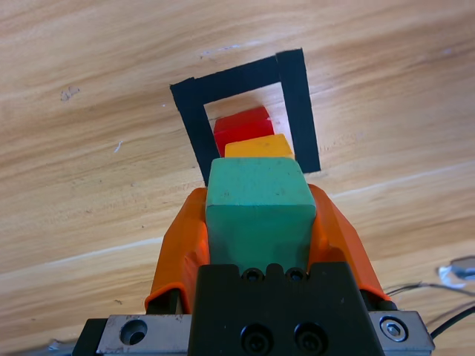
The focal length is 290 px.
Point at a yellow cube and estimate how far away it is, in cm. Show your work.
Pixel: (259, 147)
Opposite edges: (226, 145), (289, 146)
Size in pixels = √((289 − 226)² + (146 − 145)²) = 63 px
Physical size ≈ 4.0 cm
Depth = focal length × physical size ÷ size in pixels = 290 × 4.0 ÷ 63 = 18.4 cm
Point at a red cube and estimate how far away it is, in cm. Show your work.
Pixel: (241, 124)
Opposite edges: (214, 139), (271, 121)
Size in pixels = √((271 − 214)² + (139 − 121)²) = 60 px
Physical size ≈ 4.0 cm
Depth = focal length × physical size ÷ size in pixels = 290 × 4.0 ÷ 60 = 19.3 cm
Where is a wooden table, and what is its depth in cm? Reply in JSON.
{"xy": [90, 111], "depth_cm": 23.0}
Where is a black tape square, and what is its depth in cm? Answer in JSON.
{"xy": [297, 97], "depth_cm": 22.8}
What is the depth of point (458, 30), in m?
0.209
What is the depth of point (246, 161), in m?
0.135
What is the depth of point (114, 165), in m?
0.250
